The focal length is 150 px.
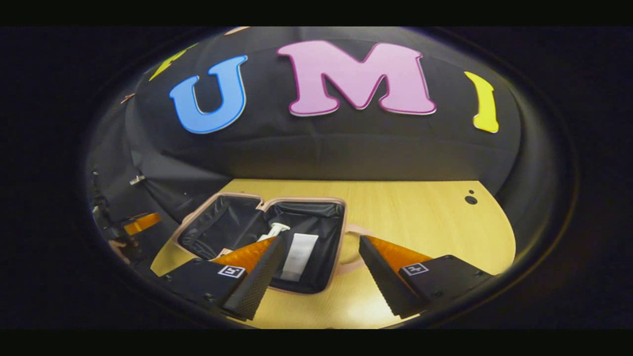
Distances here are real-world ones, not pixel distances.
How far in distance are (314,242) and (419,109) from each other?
472 mm

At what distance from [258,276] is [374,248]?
3.75 inches

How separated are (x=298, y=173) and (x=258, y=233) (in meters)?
0.288

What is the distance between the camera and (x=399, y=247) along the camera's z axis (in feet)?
0.347

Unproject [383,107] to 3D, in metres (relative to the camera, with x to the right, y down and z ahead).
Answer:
(0.167, -0.234, 0.287)

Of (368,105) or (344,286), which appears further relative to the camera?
(368,105)

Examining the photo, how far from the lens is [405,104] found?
258mm

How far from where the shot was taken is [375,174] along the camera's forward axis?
0.479m

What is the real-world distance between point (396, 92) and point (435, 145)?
0.752 feet

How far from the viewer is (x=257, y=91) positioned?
287 millimetres

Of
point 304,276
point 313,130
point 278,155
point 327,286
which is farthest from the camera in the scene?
point 278,155

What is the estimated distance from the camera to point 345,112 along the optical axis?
324mm

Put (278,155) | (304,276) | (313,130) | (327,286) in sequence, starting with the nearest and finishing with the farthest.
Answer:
(327,286), (304,276), (313,130), (278,155)

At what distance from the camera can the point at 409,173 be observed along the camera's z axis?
17.43 inches

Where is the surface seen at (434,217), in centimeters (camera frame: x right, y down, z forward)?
(33.9, 9.1, 31.6)

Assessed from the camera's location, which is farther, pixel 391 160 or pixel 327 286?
pixel 391 160

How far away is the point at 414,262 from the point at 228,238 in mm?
398

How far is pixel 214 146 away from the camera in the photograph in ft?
1.368

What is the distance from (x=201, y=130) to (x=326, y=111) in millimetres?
418

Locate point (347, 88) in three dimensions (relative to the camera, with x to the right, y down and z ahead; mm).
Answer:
(73, -273, 266)

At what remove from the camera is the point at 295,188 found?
52.2 cm

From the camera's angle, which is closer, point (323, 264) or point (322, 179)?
point (323, 264)

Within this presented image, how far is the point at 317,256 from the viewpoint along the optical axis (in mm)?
291
